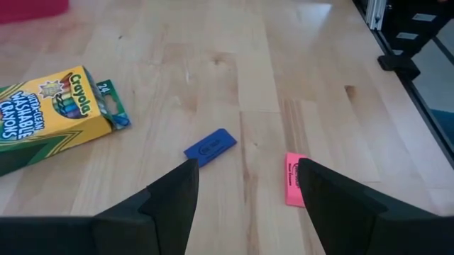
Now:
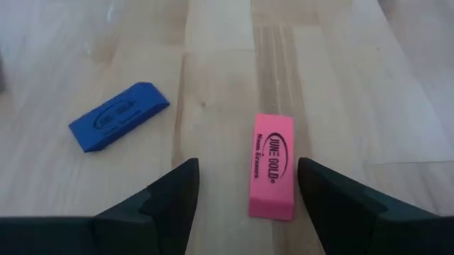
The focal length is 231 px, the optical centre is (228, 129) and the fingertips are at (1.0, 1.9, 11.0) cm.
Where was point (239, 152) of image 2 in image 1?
[278, 172]
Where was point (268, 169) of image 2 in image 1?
[295, 181]
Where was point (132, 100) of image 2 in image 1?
[218, 139]
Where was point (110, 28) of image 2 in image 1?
[190, 89]
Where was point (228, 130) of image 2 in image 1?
[271, 160]
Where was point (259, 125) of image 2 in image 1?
[289, 158]
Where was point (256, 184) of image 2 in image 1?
[290, 188]
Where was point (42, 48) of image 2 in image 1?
[147, 99]
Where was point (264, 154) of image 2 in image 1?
[293, 174]
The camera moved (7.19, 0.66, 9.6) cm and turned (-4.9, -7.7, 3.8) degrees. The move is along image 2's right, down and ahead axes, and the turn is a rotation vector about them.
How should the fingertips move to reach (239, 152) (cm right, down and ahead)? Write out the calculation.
In image 1: (278, 172)
Lens distortion: small
With the camera's turn undone = (278, 172) rotated by (4.9, 7.7, -3.8) degrees = (313, 149)
Disparity in x = 313 - 239 = 74 px
Pixels from centre = 313 - 228 = 85 px
Depth = (focal length × move right - pixels from centre × move ahead) / disparity = (231 × 7.19 - 85 × 9.6) / 74 = (1660.89 - 816) / 74 = 844.89 / 74 = 11.4 cm
Right of the camera = (x - centre x) × depth / focal length = (239 - 228) × 11.4 / 231 = 0.5 cm
Down from the camera = (y - centre y) × depth / focal length = (152 - 129) × 11.4 / 231 = 1.1 cm
From the fingertips = (right, down, depth) - fingertips = (0.5, 1.1, 11.4) - (1.0, 1.9, 11.0) = (-0.5, -0.8, 0.4) cm
If I closed now, would that point be between the fingertips? maybe
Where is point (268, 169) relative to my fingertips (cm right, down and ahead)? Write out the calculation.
In image 1: (295, 181)
Lens distortion: small
With the camera's turn undone = (295, 181) rotated by (4.9, 7.7, -3.8) degrees = (332, 157)
Disparity in x = 332 - 268 = 64 px
Pixels from centre = 332 - 228 = 104 px
Depth = (focal length × move right - pixels from centre × move ahead) / disparity = (231 × 7.19 - 104 × 9.6) / 64 = (1660.89 - 998.4) / 64 = 662.49 / 64 = 10.4 cm
Right of the camera = (x - centre x) × depth / focal length = (268 - 228) × 10.4 / 231 = 1.8 cm
Down from the camera = (y - centre y) × depth / focal length = (169 - 129) × 10.4 / 231 = 1.8 cm
From the fingertips = (right, down, depth) - fingertips = (1.8, 1.8, 10.4) - (1.0, 1.9, 11.0) = (0.8, -0.1, -0.6) cm
If I closed now, would that point be between the fingertips? yes
